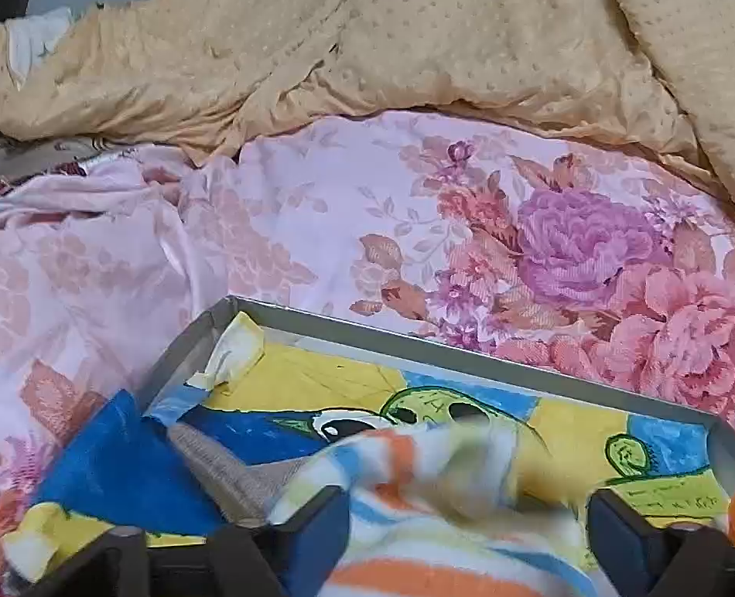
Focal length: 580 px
Input: Give me the direct distance from the surface at (606, 270) to the surface at (1, 165). (Unit: m)
Output: 0.502 meters.
Input: For the log: distance between the surface at (438, 93) and the surface at (238, 448), in m?
Output: 0.369 meters.
Input: What's the distance to the surface at (644, 458) from the camera position, in m?
Output: 0.327 meters.
Input: Could you check if the surface at (156, 236) is closer to the camera than 0.4 meters? Reply YES or NO.
Output: YES.
Input: How far back from the lens is the surface at (438, 93), in m?
Output: 0.502 meters.
Input: ok so the surface at (238, 448) and the surface at (606, 270), which one is further away from the camera in this shot
Output: The surface at (606, 270).
